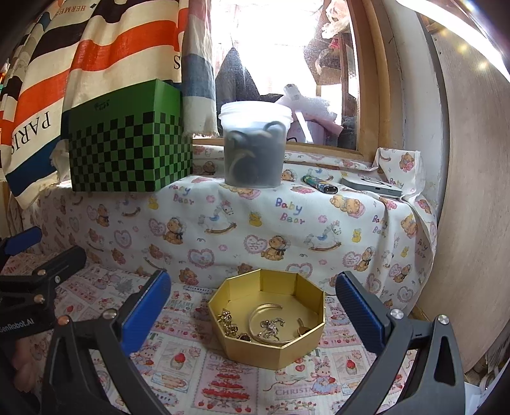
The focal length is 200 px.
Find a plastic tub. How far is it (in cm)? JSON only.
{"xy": [255, 127], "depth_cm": 20.8}
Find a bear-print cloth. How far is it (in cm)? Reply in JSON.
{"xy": [181, 360], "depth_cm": 14.1}
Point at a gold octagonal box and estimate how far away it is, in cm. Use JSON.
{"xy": [239, 294], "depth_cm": 24.2}
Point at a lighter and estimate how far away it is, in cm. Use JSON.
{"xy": [321, 185], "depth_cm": 24.0}
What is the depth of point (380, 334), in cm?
5.3
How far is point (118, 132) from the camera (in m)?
0.175
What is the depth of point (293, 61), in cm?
65.9
